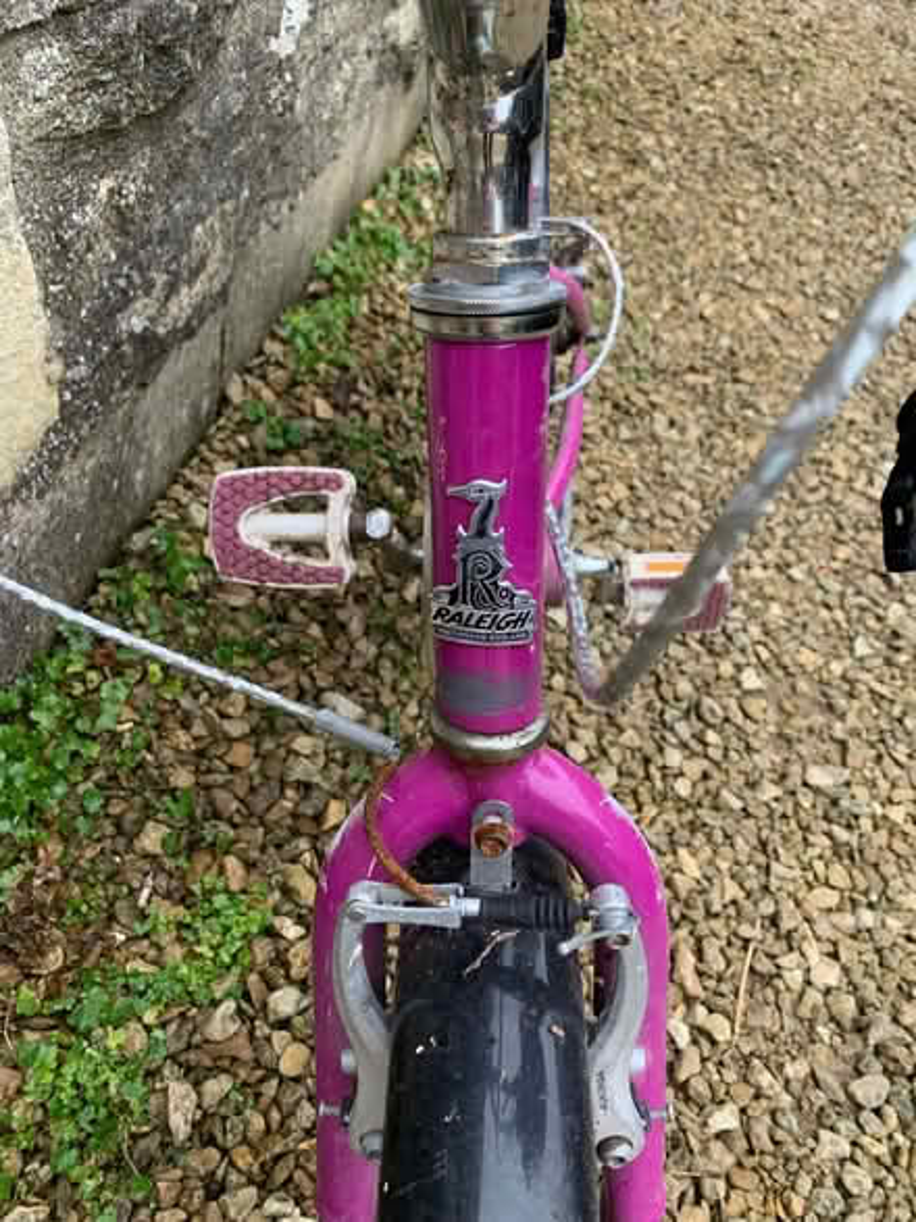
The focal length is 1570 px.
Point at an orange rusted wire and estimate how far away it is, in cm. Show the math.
Position in the image: (386, 852)
Edge pixels: (373, 781), (421, 902)
Apparent size = √((421 − 373)² + (902 − 781)²) = 130 px
Actual size ≈ 6.0 cm
Distance from the camera = focal length × actual size ÷ apparent size = 1570 × 6.0 ÷ 130 = 72.5 cm
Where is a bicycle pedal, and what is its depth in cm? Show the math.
Position in the image: (275, 527)
Edge pixels: (211, 519), (348, 533)
Apparent size = √((348 − 211)² + (533 − 519)²) = 138 px
Actual size ≈ 9.0 cm
Distance from the camera = focal length × actual size ÷ apparent size = 1570 × 9.0 ÷ 138 = 102.4 cm
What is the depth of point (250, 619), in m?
1.26
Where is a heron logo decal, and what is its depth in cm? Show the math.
Position in the image: (484, 579)
Edge pixels: (477, 479), (486, 644)
Apparent size = √((486 − 477)² + (644 − 479)²) = 165 px
Actual size ≈ 7.6 cm
Distance from the camera = focal length × actual size ÷ apparent size = 1570 × 7.6 ÷ 165 = 72.3 cm
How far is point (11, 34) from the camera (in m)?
0.95
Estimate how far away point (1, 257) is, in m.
0.98
